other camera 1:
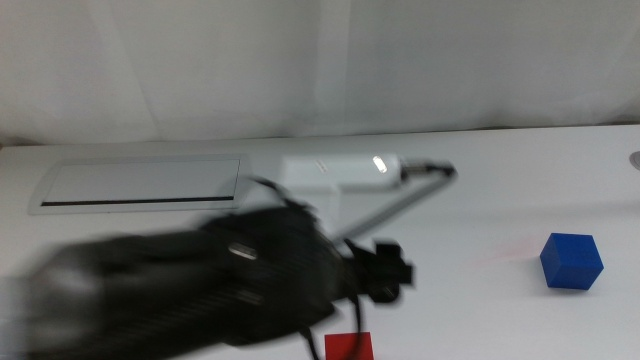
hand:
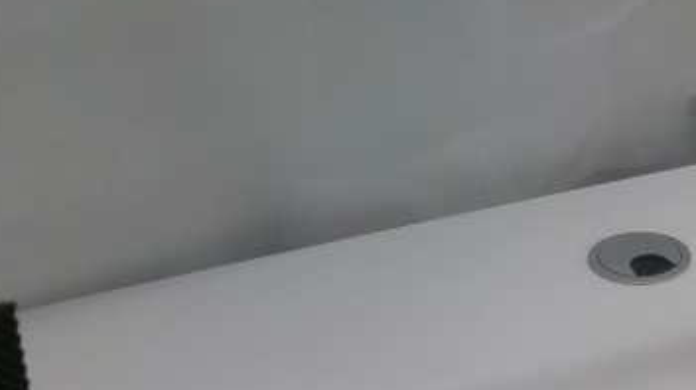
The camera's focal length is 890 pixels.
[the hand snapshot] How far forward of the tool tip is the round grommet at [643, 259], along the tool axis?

14.5 inches

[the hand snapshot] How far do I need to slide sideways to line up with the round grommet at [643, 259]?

6.2 inches right

